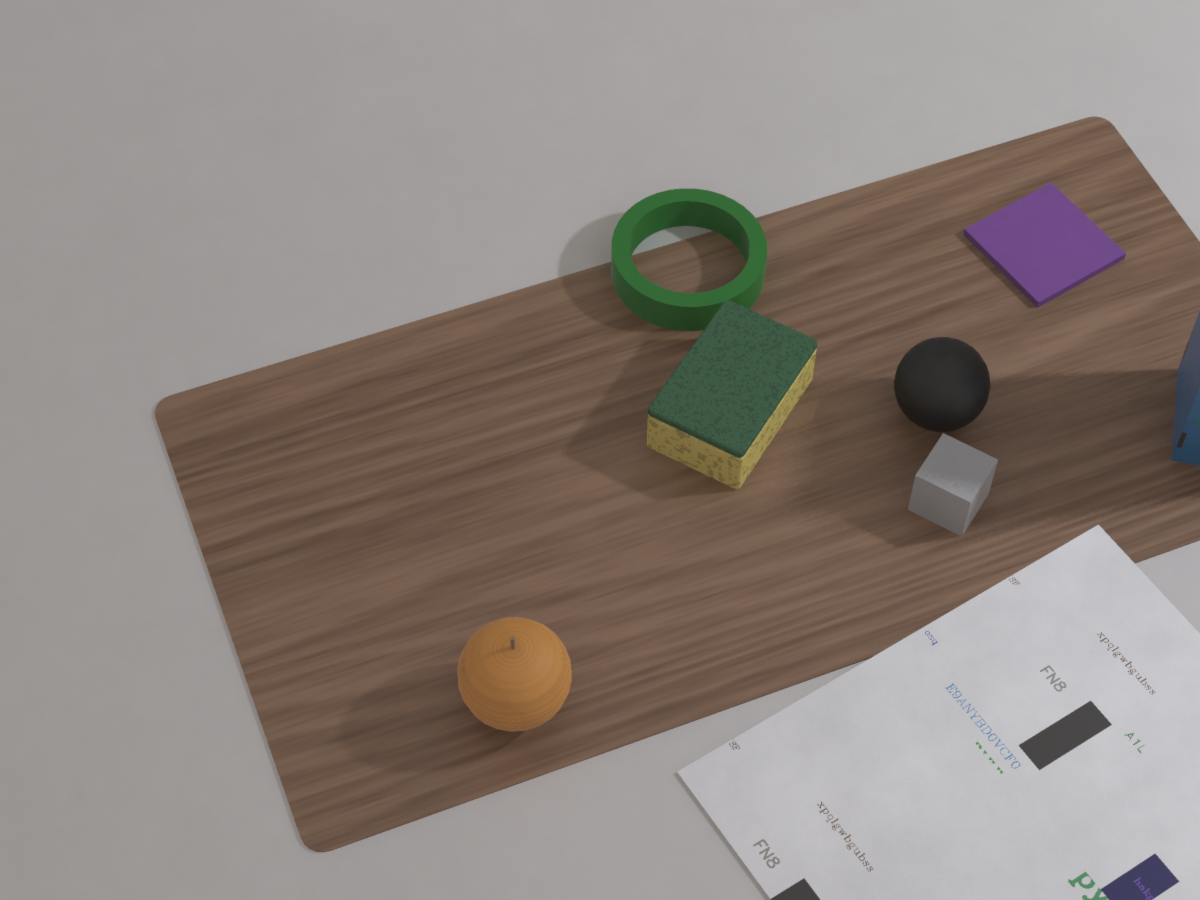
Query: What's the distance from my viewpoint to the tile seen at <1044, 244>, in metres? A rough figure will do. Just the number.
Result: 1.4
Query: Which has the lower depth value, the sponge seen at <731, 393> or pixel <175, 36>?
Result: sponge seen at <731, 393>
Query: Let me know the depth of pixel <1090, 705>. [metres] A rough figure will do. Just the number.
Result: 1.2
